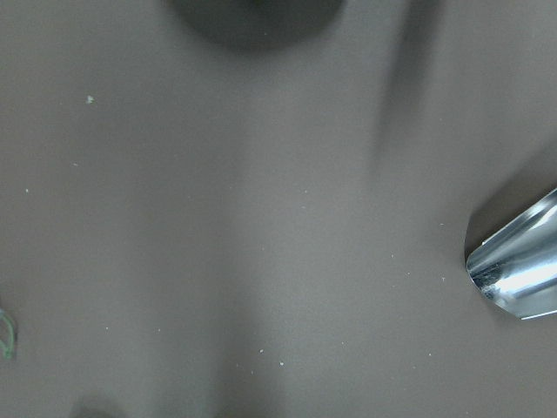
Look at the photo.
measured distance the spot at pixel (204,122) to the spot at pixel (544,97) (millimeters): 248
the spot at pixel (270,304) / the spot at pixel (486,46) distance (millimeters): 247
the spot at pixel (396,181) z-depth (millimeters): 301
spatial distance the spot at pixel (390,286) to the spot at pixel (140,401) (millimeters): 223
